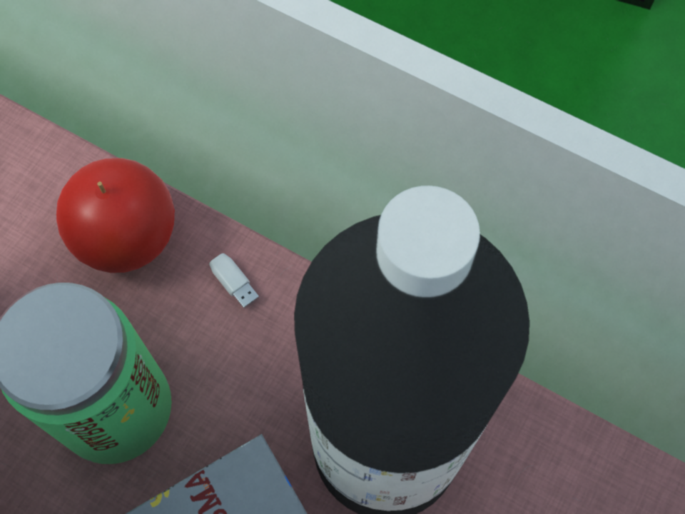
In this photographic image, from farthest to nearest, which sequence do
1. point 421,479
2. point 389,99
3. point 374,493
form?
point 389,99 → point 374,493 → point 421,479

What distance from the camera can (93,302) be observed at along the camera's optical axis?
0.462 m

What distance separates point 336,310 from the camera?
32.2 centimetres

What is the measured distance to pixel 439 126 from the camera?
0.541 m

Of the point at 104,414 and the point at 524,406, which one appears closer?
the point at 104,414

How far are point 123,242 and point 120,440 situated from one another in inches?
4.64

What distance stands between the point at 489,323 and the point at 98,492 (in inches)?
12.92

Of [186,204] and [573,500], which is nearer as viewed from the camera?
[573,500]

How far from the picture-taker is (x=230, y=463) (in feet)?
1.619

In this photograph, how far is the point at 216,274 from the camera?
601 millimetres

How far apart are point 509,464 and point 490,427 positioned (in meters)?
0.024

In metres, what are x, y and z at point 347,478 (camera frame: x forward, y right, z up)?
(0.457, 0.003, -0.108)

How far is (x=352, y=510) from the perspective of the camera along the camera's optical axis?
1.807 ft

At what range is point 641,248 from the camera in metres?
0.536

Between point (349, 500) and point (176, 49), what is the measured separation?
12.61 inches

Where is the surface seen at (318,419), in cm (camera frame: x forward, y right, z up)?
(39.4, -1.0, -6.8)

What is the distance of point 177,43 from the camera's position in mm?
629
